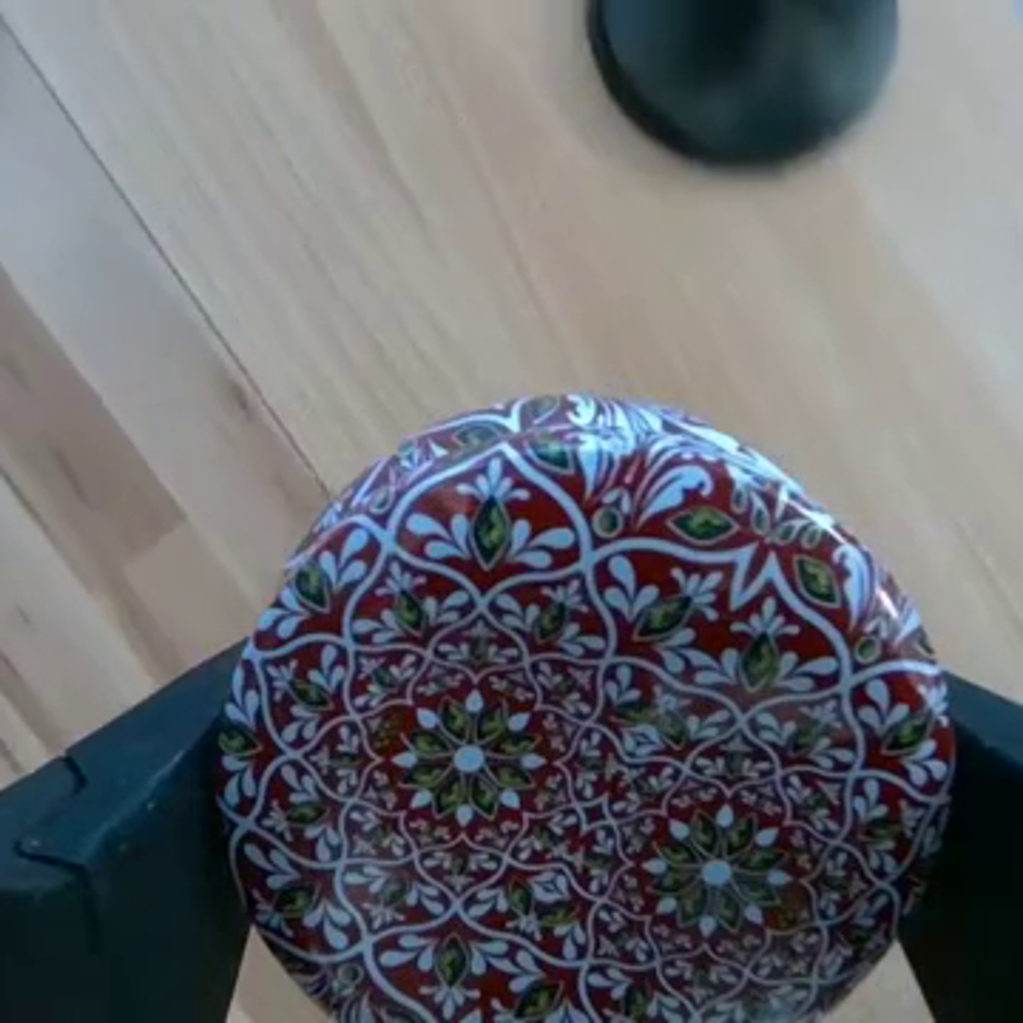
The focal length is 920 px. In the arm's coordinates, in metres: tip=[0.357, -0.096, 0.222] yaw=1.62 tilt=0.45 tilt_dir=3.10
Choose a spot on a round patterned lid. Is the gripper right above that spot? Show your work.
Round patterned lid: at (589, 734)
Where the gripper would land: (573, 669)
Error right in the image ≈ -0.004 m
Error up in the image ≈ -0.002 m
Image right, in the arm's axes = (cos(yaw), sin(yaw)) = (cos(1.62), sin(1.62)) = (-0.049, 0.999)
Image up, in the arm's axes = (-sin(yaw), cos(yaw)) = (-0.999, -0.049)
Move = error right * image right + error up * image up = -0.004 * (-0.049, 0.999) + (-0.002) * (-0.999, -0.049) = (0.002, -0.004) m
Target = tip + move = (0.357, -0.096) + (0.002, -0.004) = (0.359, -0.100) m
Length of the move = sqrt(0.002^2 + (-0.004)^2) = 0.004 m
Lined up (within 0.02 m)? 0.004 < 0.02, so yes
